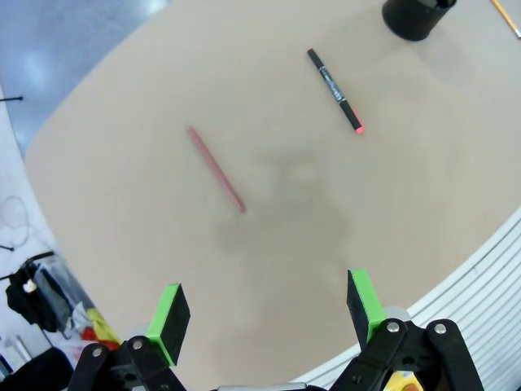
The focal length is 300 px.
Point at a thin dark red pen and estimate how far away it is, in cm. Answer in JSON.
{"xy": [216, 169], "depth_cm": 39.8}
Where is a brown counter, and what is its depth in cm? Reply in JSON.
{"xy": [391, 187], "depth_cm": 37.6}
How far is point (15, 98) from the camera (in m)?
1.515
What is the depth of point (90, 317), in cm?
143.7
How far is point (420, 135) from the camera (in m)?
0.367
